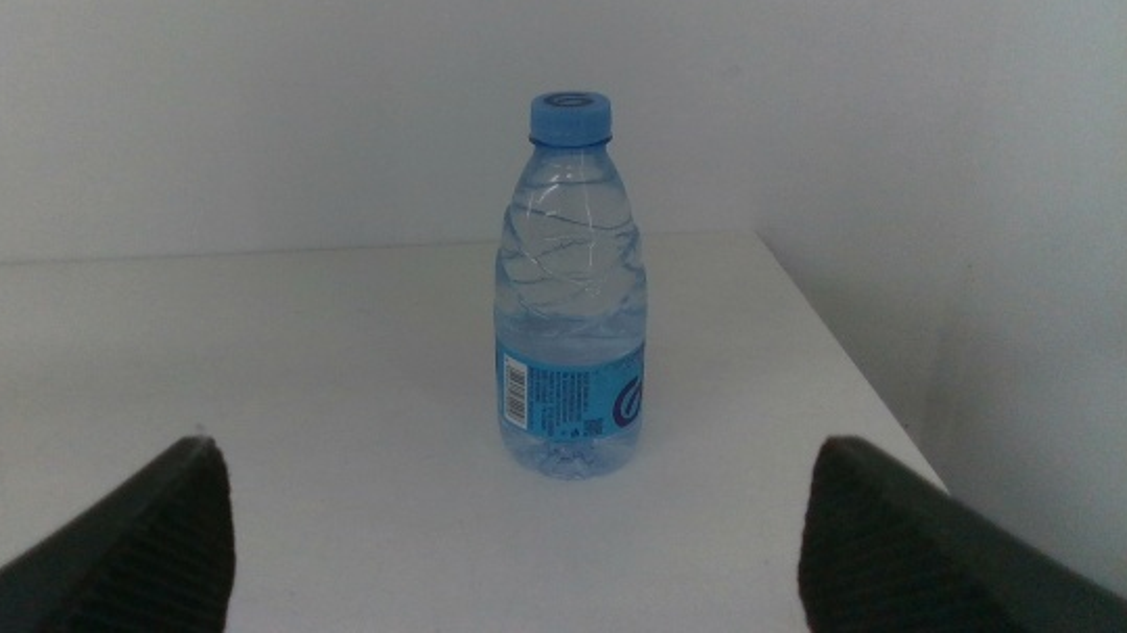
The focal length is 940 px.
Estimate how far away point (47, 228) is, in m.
0.645
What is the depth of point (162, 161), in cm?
62.6
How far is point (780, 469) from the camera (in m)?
0.430
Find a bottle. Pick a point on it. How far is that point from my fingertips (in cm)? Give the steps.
Where the fingertips would meet: pixel (520, 508), depth ≈ 11.9 cm
Bottle: pixel (567, 316), depth ≈ 39.1 cm
Ahead = object depth − fingertip depth = 39.1 − 11.9 = 27.2 cm
Right of the fingertips ≈ 3.5 cm
Down from the fingertips ≈ -0.7 cm
Distance = √(ahead² + right² + down²) = √(27.2² + 3.5² + (-0.7)²) = 27.4 cm
